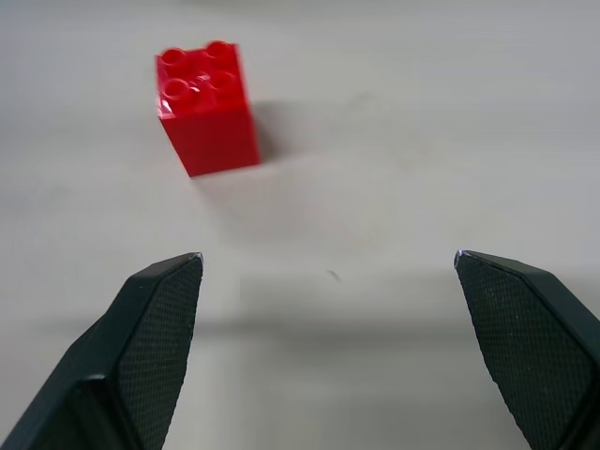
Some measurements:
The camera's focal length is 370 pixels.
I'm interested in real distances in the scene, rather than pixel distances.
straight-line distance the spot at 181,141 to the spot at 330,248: 2.7 inches.
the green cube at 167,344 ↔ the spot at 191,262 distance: Not in view.
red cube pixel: 207,109
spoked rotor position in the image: Not found.
